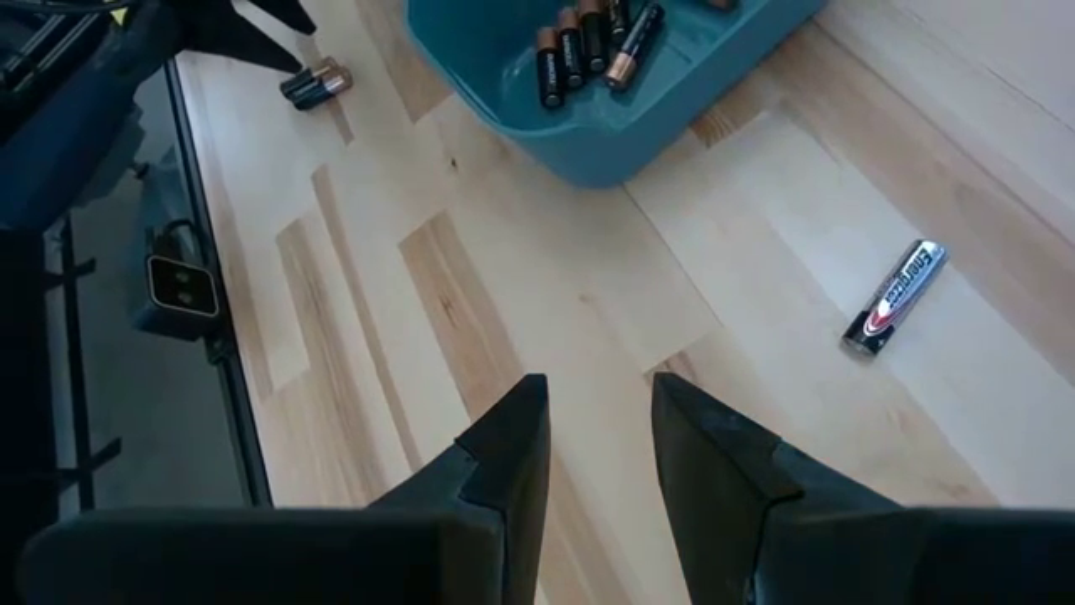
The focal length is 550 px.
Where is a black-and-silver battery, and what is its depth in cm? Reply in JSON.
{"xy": [916, 269], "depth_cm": 21.2}
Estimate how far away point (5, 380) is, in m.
1.847
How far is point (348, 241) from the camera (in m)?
0.360
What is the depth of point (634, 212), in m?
0.281
